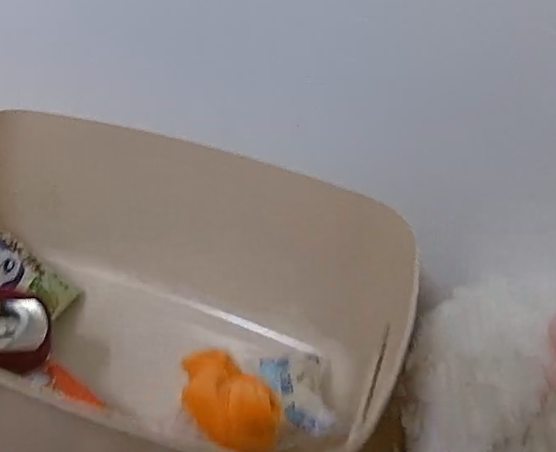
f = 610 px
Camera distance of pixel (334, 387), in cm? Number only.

33.1

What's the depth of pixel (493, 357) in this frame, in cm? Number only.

28.9

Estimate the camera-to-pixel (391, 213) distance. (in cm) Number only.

31.6

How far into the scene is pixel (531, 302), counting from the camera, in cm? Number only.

30.9

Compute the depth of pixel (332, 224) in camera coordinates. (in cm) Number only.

33.2

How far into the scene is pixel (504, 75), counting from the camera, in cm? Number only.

32.0

